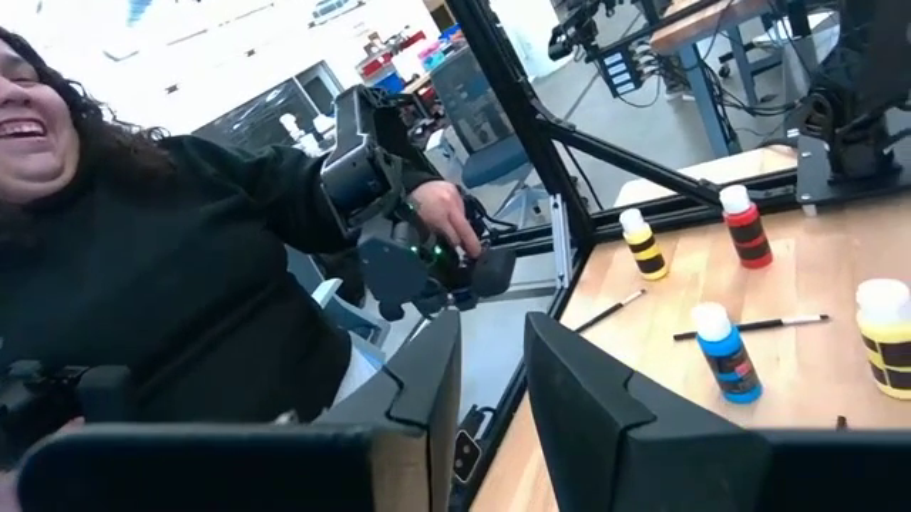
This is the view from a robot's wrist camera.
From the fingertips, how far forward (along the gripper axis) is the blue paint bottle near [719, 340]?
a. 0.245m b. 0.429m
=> a
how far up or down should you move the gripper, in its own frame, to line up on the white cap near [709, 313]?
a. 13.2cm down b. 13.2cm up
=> a
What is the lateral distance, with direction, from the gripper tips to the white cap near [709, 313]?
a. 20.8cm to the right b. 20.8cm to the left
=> a
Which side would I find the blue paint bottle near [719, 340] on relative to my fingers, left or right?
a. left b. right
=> b
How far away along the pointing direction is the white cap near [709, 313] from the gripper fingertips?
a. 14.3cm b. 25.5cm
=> b
